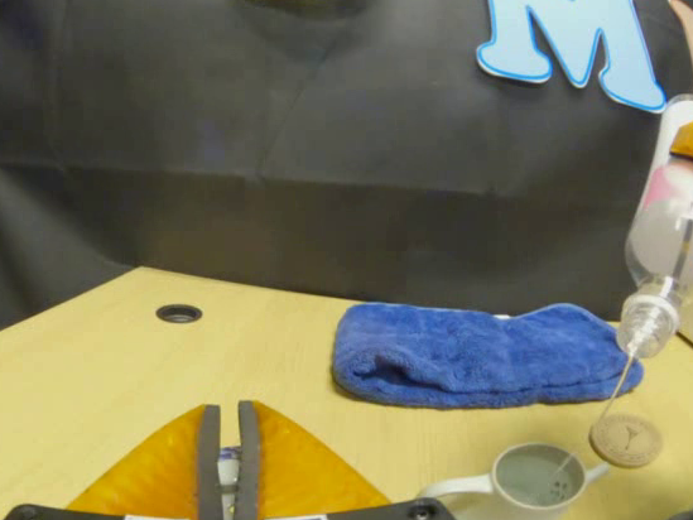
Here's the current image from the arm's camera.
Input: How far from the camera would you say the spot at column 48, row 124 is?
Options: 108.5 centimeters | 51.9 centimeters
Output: 51.9 centimeters
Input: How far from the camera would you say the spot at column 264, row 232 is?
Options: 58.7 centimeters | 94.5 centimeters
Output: 58.7 centimeters
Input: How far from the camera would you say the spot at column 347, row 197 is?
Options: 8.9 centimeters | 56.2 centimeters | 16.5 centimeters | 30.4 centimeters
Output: 56.2 centimeters
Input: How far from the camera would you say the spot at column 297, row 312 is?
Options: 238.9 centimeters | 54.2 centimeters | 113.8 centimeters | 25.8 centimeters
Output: 54.2 centimeters
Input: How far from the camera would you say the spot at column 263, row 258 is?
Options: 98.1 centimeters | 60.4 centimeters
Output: 60.4 centimeters
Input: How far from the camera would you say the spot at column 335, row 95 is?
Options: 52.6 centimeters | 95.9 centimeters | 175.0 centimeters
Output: 52.6 centimeters
